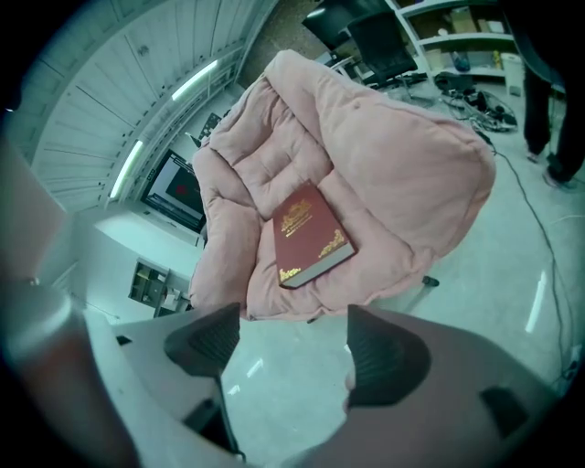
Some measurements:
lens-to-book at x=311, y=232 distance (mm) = 273
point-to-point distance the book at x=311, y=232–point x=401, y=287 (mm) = 185
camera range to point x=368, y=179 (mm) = 160
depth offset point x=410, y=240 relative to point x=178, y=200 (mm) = -3203
